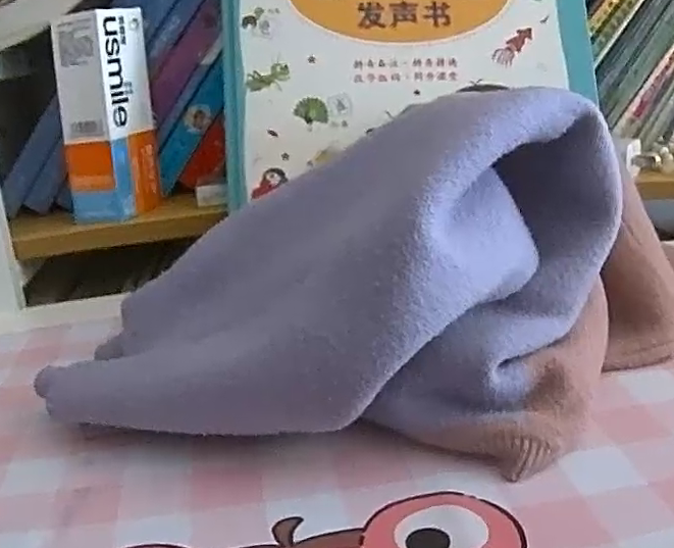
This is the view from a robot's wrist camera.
Q1. Distance of pixel (x=428, y=216) from the lens? [metres]
A1. Approx. 0.236 m.

Q2. What's the distance to pixel (x=277, y=99) from the camera position? [metres]
A2. Approx. 0.482 m.

Q3. I want to know how far pixel (x=132, y=28) is from the camera. [metres]
A3. Approx. 0.492 m.

Q4. How much distance separates the camera from pixel (x=262, y=217)? [metres]
A4. Approx. 0.319 m.

